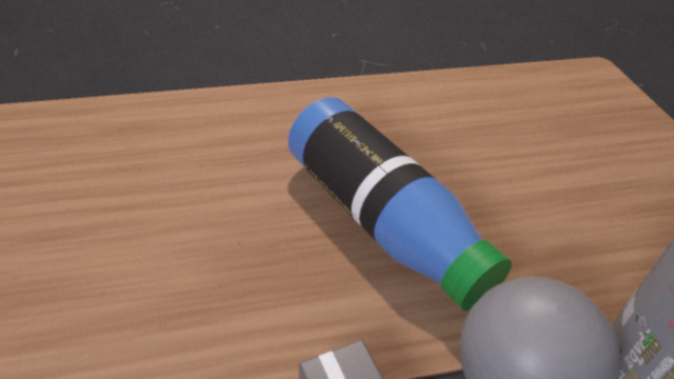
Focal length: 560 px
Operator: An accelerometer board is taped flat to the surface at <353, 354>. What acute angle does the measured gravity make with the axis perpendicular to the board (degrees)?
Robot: 0°.
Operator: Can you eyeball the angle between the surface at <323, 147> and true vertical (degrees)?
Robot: 39°.
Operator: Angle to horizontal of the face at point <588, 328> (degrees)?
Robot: 23°.
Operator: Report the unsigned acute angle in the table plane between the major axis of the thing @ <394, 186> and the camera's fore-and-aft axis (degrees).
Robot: 38°.
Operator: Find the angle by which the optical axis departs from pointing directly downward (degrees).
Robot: 46°.
